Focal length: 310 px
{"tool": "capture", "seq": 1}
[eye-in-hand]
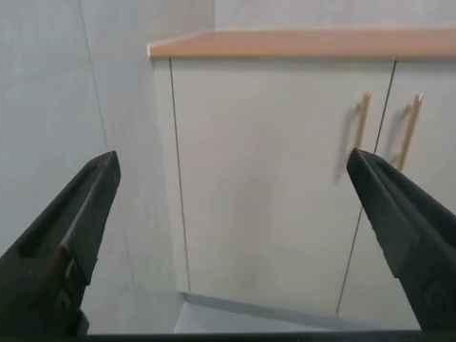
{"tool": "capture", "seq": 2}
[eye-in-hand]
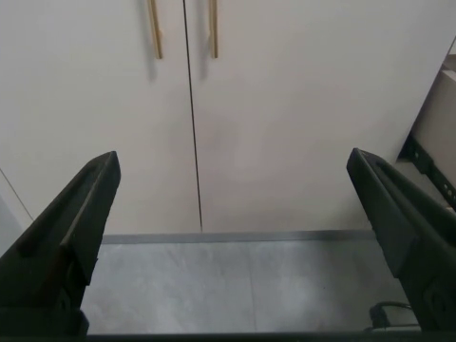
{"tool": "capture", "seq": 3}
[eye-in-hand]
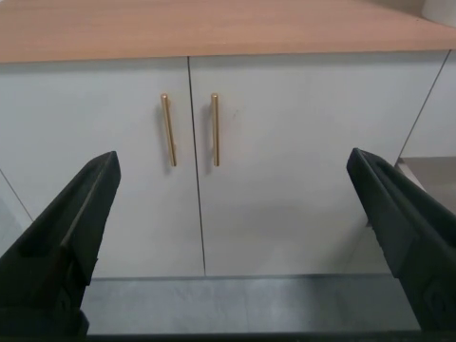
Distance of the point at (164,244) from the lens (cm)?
73.6
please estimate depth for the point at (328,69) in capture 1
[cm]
53.1
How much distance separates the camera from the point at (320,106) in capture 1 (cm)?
56.2
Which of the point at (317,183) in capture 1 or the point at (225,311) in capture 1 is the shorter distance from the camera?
point at (317,183) in capture 1
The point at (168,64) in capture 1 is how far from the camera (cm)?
57.1
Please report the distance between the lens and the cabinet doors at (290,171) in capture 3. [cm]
60.4
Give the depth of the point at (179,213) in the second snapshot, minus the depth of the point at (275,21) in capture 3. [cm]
16.2
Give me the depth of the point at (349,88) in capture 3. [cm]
49.0
